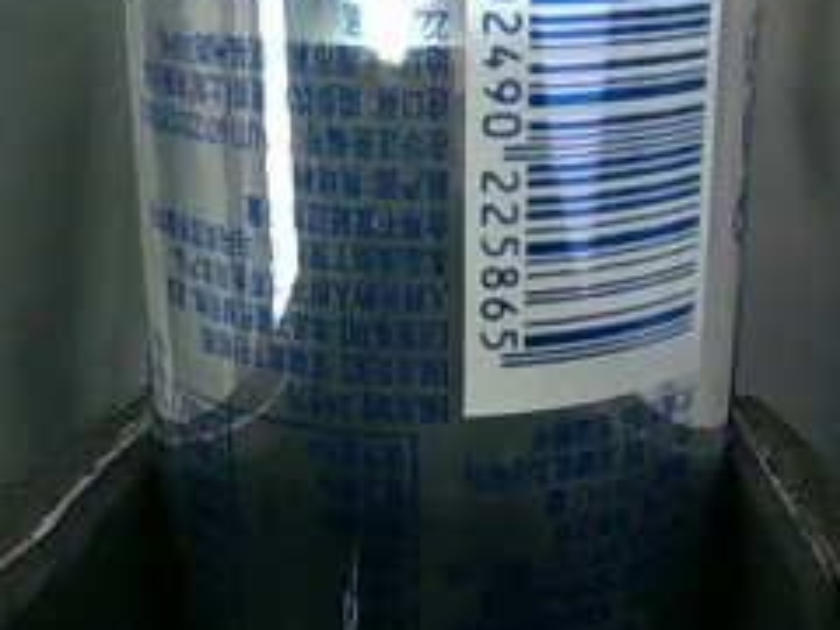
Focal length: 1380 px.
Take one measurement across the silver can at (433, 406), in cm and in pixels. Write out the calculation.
True size ~ 4.8 cm
Edge pixels: (155, 406), (729, 406)
Apparent size = 729 - 155 = 574 px
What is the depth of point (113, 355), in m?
0.20
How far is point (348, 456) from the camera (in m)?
0.10
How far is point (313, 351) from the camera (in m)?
0.10
